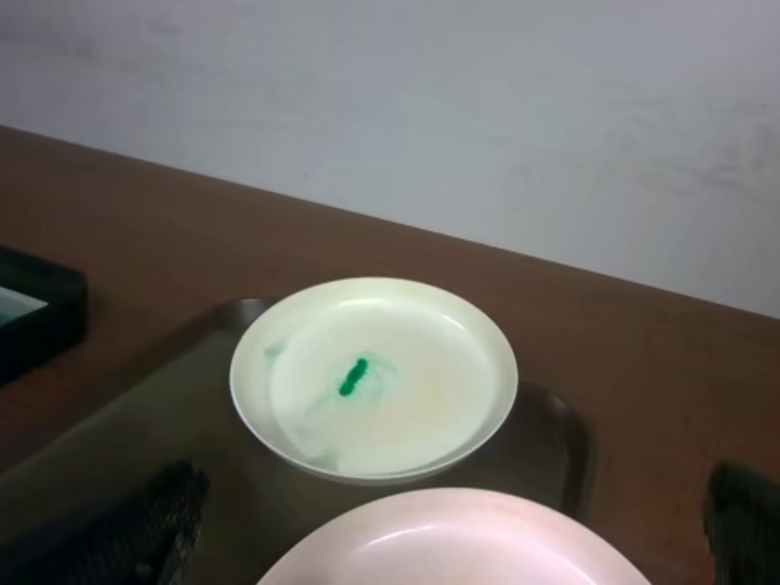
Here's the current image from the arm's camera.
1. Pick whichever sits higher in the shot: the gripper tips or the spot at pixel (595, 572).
the gripper tips
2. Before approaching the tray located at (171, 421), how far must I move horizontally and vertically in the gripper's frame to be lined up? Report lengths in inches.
6.7 in to the left, 5.3 in down
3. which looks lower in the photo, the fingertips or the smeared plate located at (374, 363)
the fingertips
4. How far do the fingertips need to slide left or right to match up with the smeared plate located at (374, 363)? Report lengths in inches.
2.3 in to the left
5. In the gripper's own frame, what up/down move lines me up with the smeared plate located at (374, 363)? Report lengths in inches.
5.6 in down
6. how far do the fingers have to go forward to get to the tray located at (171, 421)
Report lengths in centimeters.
about 18.4 cm
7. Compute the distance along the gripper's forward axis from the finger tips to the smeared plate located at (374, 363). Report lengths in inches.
about 10.4 in
